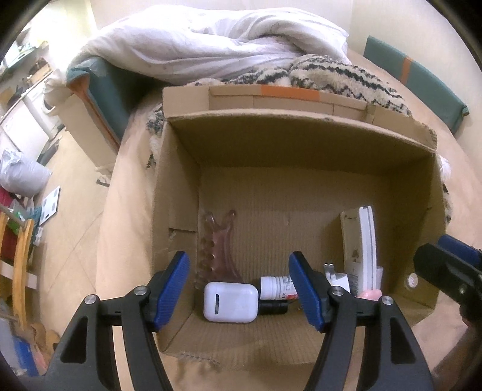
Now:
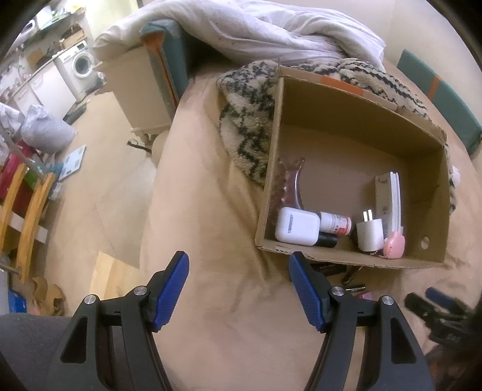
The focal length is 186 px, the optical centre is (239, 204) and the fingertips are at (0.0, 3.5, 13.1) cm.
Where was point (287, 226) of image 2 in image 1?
[213, 307]
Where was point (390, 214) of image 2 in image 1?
[361, 264]
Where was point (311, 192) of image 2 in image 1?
[249, 253]
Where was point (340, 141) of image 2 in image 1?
[286, 174]
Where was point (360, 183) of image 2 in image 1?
[319, 225]
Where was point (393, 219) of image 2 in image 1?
[365, 271]
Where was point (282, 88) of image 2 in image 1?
[163, 137]
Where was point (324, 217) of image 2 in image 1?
[265, 284]
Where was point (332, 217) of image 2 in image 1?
[276, 282]
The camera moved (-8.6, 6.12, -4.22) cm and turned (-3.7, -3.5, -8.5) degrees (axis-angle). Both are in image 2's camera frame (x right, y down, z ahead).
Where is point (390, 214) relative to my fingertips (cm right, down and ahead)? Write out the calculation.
In image 1: (361, 264)
Lens distortion: too large to triangulate
Depth ≈ 19.9 cm
Right of the camera ≈ 21.6 cm
Down from the camera ≈ 1.4 cm
From the fingertips = (right, down, depth) - fingertips = (21.6, 1.4, 19.9) - (0.0, 3.5, 13.1) = (21.6, -2.1, 6.8) cm
If I closed now, would that point be between the fingertips? no
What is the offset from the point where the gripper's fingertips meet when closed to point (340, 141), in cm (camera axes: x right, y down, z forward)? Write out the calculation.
In image 1: (286, 174)
Lens distortion: too large to triangulate
Depth ≈ 25.6 cm
Right of the camera ≈ 16.4 cm
Down from the camera ≈ -10.3 cm
From the fingertips = (right, down, depth) - fingertips = (16.4, -10.3, 25.6) - (0.0, 3.5, 13.1) = (16.4, -13.8, 12.5) cm
If I closed now, would that point be between the fingertips? no
